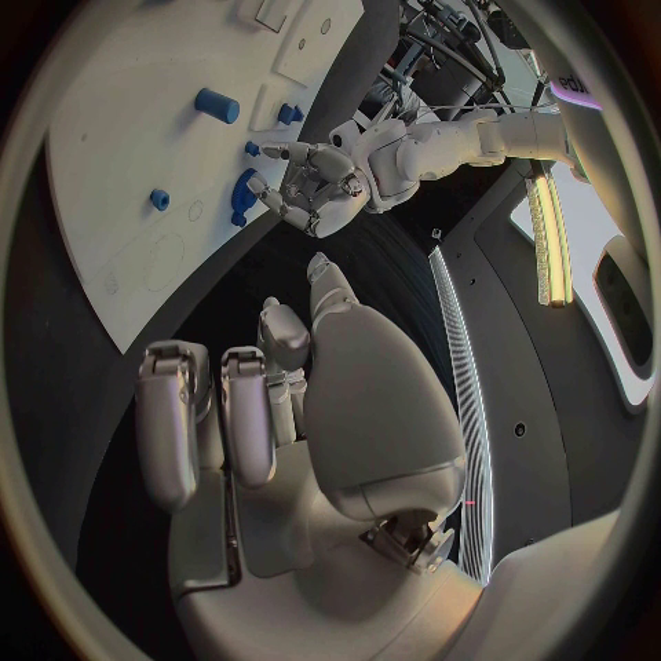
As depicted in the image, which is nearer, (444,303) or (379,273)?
(379,273)

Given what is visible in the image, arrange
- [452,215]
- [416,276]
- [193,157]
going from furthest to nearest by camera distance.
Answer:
[452,215] > [416,276] > [193,157]

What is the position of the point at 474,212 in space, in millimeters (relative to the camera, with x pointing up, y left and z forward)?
(1529, -2436, 2203)

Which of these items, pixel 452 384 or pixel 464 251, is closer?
pixel 452 384

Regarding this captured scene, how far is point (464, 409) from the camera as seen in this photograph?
1.47 meters

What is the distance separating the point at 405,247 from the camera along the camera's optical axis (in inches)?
88.01

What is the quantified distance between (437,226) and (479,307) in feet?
4.84

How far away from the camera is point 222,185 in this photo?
194mm

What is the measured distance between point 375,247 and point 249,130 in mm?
1611

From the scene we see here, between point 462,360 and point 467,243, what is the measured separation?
152.7cm

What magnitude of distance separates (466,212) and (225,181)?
360.6cm

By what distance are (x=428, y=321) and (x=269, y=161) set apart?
1.91 meters

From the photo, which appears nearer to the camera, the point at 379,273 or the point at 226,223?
the point at 226,223

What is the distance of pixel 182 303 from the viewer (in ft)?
0.84

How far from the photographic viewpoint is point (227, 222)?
0.26 metres

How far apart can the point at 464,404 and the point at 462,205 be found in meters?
2.53

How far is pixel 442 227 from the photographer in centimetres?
260.9

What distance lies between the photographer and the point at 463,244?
2271 mm

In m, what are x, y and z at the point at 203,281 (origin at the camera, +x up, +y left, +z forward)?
(0.071, 0.224, 0.294)

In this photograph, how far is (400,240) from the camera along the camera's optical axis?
221.0 cm

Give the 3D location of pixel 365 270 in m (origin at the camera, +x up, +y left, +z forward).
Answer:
(0.356, -0.305, 1.340)

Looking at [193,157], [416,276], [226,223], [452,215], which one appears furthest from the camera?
[452,215]

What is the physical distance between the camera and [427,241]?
280.2 centimetres
